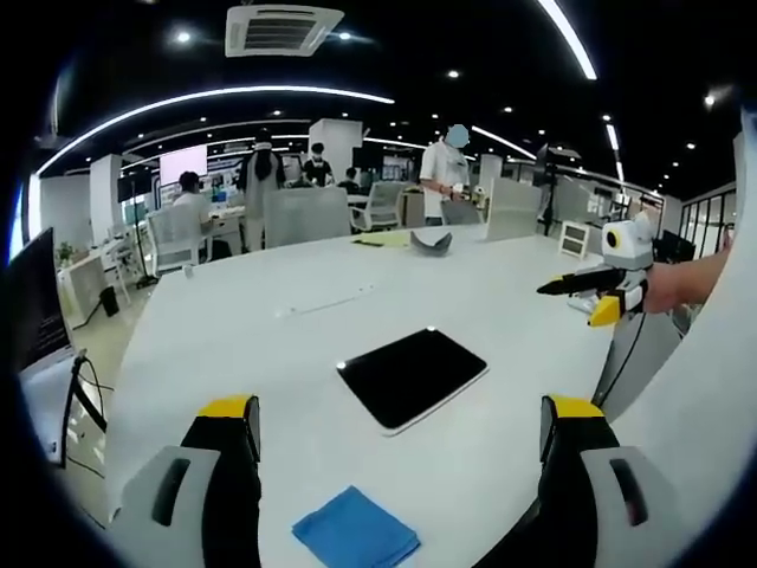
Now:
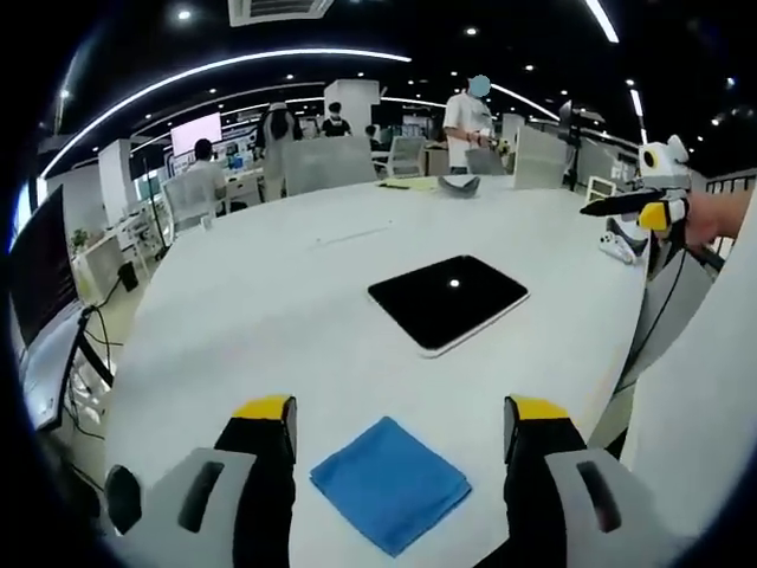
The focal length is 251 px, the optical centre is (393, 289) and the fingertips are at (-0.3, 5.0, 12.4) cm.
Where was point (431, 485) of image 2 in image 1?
[386, 541]
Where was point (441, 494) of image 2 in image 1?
[395, 547]
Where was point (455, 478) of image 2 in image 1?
[407, 535]
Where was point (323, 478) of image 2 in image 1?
[302, 532]
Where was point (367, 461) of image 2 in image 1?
[336, 521]
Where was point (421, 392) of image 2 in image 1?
[381, 466]
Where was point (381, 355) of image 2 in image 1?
[347, 432]
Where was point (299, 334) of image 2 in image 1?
[276, 408]
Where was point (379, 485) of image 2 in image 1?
[346, 539]
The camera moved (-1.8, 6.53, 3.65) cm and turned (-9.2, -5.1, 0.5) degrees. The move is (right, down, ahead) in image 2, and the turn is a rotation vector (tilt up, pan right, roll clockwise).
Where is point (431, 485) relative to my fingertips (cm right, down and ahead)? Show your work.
In image 1: (386, 541)
Lens distortion: too large to triangulate
Depth ≈ 15.1 cm
Right of the camera ≈ 3.0 cm
Down from the camera ≈ 15.5 cm
From the fingertips = (right, down, depth) − fingertips = (3.0, 15.5, 15.1) − (-0.3, 5.0, 12.4) = (3.3, 10.5, 2.7) cm
Would the fingertips close on that exact spot? no
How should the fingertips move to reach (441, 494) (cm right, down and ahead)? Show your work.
In image 1: (395, 547)
Lens distortion: too large to triangulate
Depth ≈ 14.4 cm
Right of the camera ≈ 3.8 cm
Down from the camera ≈ 16.0 cm
From the fingertips = (right, down, depth) − fingertips = (3.8, 16.0, 14.4) − (-0.3, 5.0, 12.4) = (4.1, 11.0, 2.0) cm
Would the fingertips close on that exact spot? no
